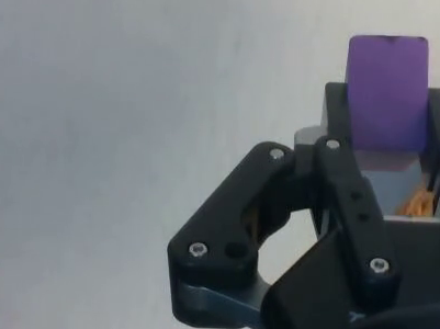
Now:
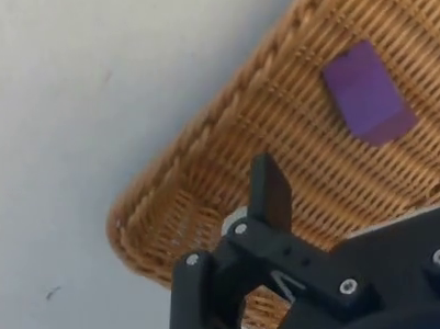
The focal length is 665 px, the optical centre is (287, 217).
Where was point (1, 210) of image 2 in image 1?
[255, 140]
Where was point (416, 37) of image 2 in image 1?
out of view
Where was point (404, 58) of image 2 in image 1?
out of view
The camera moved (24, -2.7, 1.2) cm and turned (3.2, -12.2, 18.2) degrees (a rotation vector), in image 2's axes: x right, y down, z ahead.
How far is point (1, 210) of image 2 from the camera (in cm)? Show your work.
In image 1: (255, 140)
Lens distortion: small
Corrected for the turn = (255, 140) rotated by (-3.2, 12.2, -18.2) degrees = (378, 168)
Disparity in x = 378 − 1 = 377 px
Pixels from centre = 378 − 287 = 91 px
Depth = (focal length × move right − pixels from centre × move ahead) / disparity = (665 × 24 − 91 × 1.2) / 377 = (15960 − 109.2) / 377 = 15850.8 / 377 = 42.0 cm
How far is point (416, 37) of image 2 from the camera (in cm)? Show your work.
In image 1: out of view, so can't triangulate
Depth ≈ 35.6 cm
